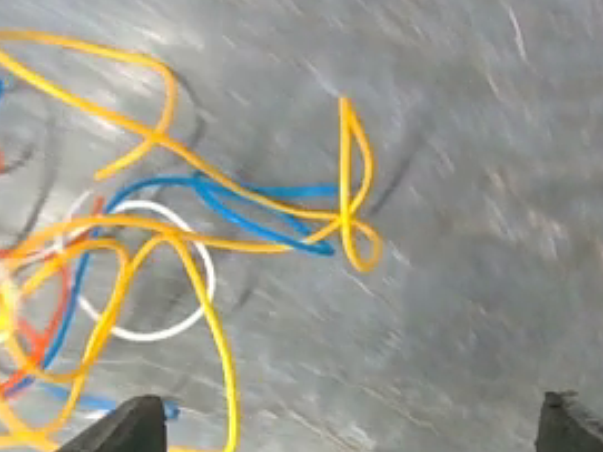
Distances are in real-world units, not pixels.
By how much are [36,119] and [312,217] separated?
0.086 m

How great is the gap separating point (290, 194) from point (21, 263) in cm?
8.4

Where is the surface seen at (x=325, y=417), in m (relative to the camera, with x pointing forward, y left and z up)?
(0.263, -0.008, -0.059)

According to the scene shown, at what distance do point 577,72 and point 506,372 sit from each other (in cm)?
9.1

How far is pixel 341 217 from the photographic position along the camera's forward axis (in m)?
0.259

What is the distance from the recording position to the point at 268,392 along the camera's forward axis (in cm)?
26.4

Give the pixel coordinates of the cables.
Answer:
(43, 312)

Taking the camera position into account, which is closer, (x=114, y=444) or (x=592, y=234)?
(x=114, y=444)

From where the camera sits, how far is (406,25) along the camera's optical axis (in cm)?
25.4

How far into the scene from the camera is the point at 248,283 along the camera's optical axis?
262 millimetres

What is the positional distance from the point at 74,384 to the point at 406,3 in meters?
0.150

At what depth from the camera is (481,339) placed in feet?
0.846

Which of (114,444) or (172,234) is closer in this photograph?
(114,444)

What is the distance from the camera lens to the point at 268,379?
0.865ft

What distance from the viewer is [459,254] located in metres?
0.257

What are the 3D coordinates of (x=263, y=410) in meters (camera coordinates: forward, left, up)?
(0.264, 0.011, -0.057)

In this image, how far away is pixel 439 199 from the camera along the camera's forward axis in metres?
0.256
